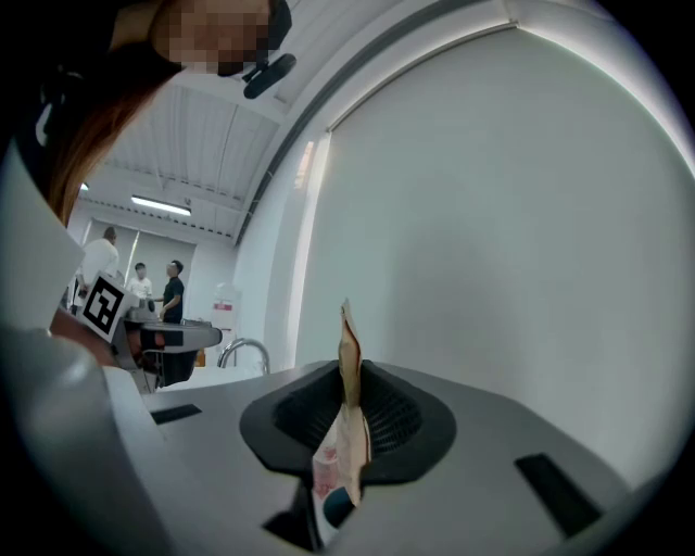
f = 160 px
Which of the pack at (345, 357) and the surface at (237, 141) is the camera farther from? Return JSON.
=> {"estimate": "surface at (237, 141)"}
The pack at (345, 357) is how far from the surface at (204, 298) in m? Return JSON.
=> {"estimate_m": 5.158}
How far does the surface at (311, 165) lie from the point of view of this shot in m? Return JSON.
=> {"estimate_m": 1.018}
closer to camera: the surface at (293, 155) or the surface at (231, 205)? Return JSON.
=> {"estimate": "surface at (293, 155)"}
